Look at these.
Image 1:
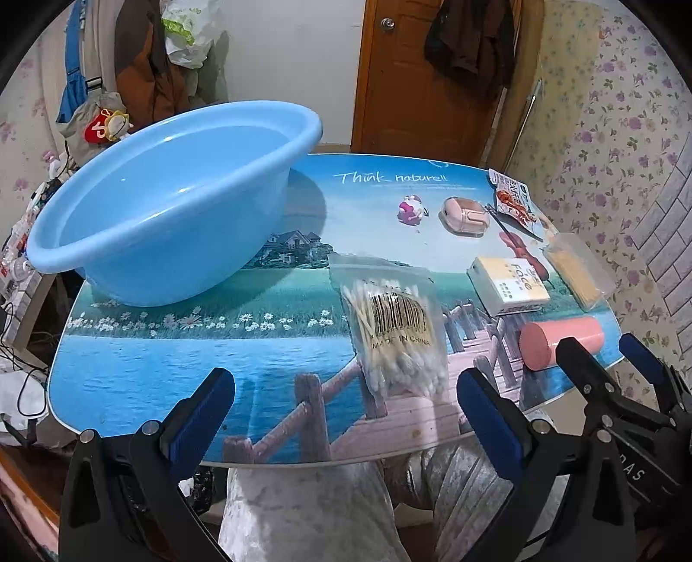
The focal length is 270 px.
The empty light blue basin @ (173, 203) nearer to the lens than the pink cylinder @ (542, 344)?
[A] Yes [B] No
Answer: [A] Yes
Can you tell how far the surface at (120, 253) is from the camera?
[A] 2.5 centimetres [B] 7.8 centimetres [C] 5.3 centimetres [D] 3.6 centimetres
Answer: [B] 7.8 centimetres
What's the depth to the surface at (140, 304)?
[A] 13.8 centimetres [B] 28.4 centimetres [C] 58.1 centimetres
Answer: [A] 13.8 centimetres
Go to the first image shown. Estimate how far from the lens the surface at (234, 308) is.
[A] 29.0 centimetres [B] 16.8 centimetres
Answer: [B] 16.8 centimetres
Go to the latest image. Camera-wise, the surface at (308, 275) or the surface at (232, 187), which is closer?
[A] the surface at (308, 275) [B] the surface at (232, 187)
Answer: [B] the surface at (232, 187)
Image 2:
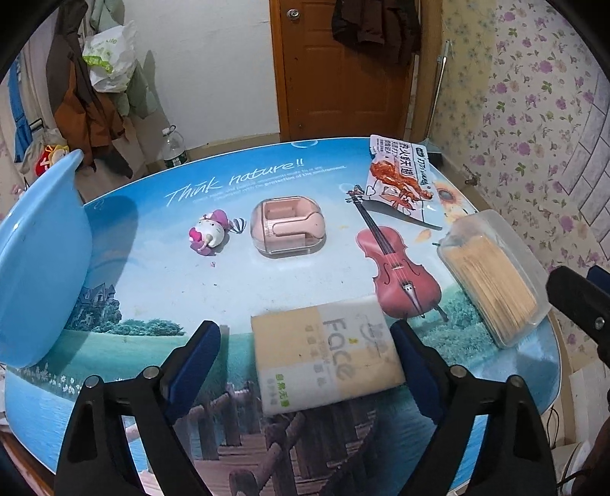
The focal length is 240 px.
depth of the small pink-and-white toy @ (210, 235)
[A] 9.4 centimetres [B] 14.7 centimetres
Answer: [B] 14.7 centimetres
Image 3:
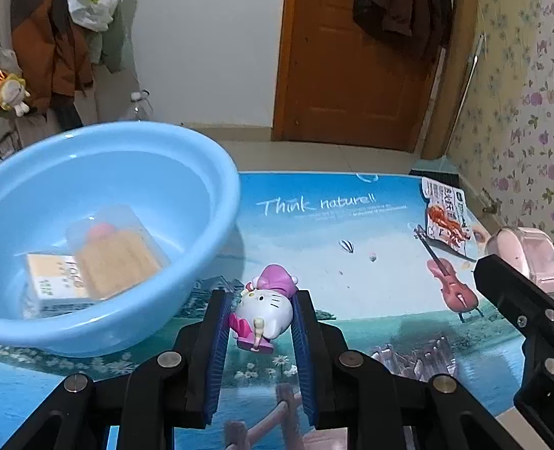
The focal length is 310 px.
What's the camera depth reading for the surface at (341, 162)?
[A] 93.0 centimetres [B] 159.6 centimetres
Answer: [B] 159.6 centimetres
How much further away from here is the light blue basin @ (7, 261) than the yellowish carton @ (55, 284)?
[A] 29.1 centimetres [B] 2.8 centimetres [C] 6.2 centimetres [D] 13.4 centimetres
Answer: [B] 2.8 centimetres
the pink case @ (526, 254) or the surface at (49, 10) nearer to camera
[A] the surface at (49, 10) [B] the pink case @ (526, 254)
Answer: [B] the pink case @ (526, 254)
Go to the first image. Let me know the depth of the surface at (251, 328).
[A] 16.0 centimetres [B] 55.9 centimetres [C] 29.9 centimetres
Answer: [A] 16.0 centimetres
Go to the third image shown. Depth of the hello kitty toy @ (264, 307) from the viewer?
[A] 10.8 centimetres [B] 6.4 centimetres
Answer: [A] 10.8 centimetres
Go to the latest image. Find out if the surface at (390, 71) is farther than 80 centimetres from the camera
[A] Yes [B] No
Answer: [A] Yes
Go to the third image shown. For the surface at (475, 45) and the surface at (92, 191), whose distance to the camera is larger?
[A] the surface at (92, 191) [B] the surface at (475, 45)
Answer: [B] the surface at (475, 45)
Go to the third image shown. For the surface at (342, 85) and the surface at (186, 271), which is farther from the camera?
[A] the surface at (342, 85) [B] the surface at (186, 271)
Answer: [A] the surface at (342, 85)
